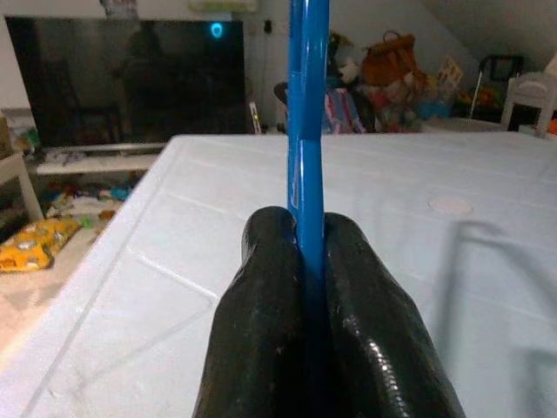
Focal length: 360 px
Based on this photo, what's the distance between the surface at (477, 311) and the surface at (120, 400)?
221 mm
Q: distance between the surface at (158, 297) and the surface at (223, 299)?
201 mm
Compute the depth of the surface at (223, 299) in camera coordinates.
68 mm
the depth at the surface at (352, 175)?
481 mm
Say how much deeper the surface at (477, 311) sits than the surface at (120, 400).
59 mm
